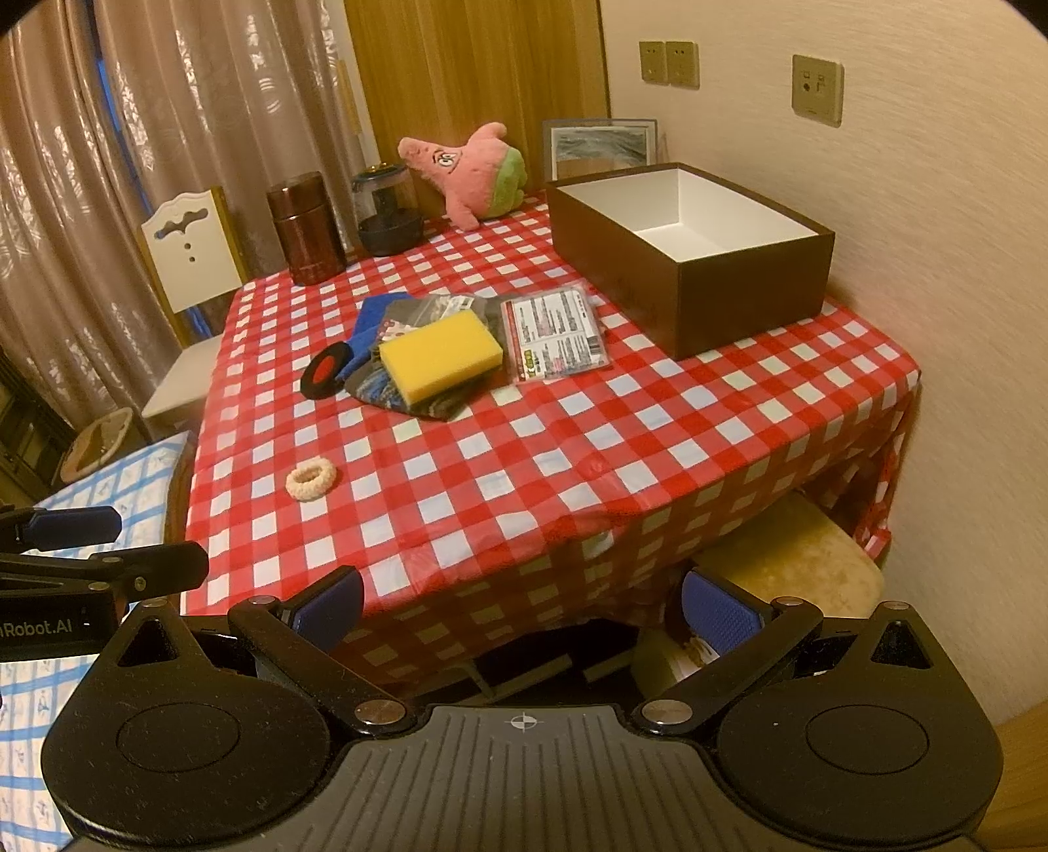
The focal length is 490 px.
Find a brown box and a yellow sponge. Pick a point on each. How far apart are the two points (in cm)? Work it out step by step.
Brown box: pixel (704, 261), depth ≈ 41.9 cm
Yellow sponge: pixel (445, 353), depth ≈ 47.8 cm
Offset across the image ≈ 26.5 cm
Depth offset = 47.8 − 41.9 = 5.9 cm
Straight-line distance = √(offset across the image² + depth offset²) = √(26.5² + 5.9²) = 27.1 cm
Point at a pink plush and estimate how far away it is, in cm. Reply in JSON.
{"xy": [482, 179], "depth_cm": 77.5}
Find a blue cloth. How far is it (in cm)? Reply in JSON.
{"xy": [373, 309], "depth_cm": 62.6}
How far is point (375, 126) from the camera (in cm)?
74.0
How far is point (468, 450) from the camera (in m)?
0.451
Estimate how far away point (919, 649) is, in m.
0.062
